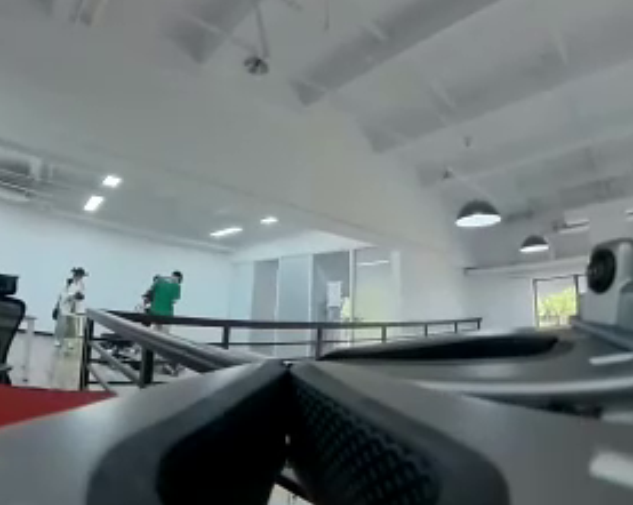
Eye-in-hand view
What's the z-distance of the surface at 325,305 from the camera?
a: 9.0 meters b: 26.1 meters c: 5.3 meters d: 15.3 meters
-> c
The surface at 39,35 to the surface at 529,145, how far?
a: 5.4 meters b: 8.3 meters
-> a
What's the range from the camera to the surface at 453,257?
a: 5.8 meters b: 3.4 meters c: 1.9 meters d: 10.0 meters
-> a
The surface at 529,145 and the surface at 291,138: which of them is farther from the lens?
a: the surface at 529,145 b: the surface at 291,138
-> a
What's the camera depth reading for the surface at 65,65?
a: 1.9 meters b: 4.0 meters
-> a
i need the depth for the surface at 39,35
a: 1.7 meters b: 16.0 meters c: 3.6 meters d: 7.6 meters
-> a
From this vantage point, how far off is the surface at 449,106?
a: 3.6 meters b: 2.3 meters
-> a
